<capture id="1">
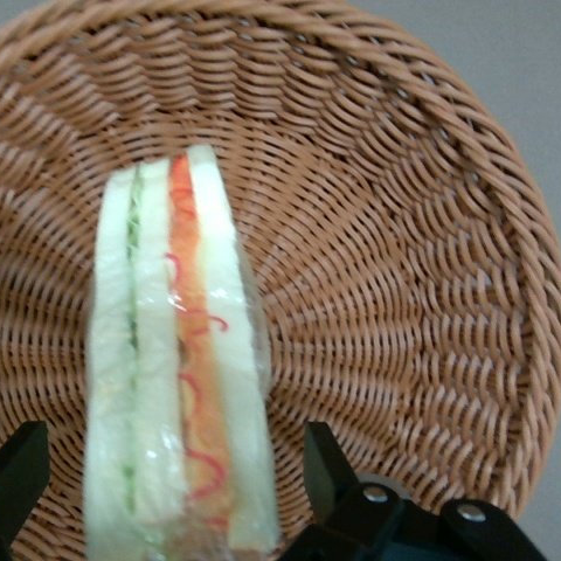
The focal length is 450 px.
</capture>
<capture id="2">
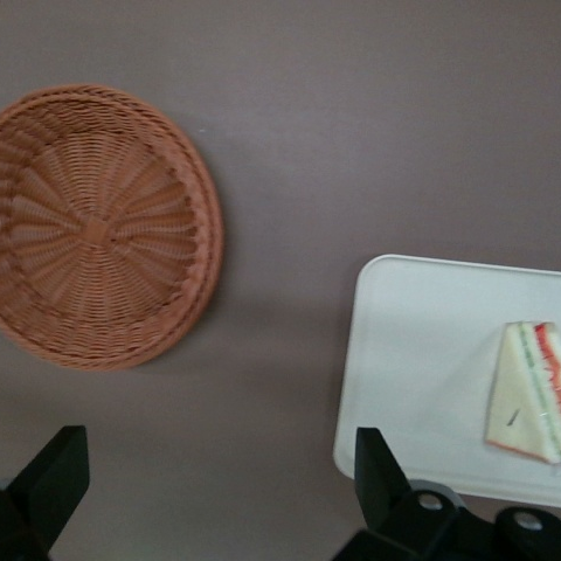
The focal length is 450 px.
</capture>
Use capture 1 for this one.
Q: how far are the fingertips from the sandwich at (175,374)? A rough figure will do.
I estimate 46 millimetres.
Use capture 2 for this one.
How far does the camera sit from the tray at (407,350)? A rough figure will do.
Roughly 504 millimetres from the viewpoint.
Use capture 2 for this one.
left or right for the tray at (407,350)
Confirmed: right.
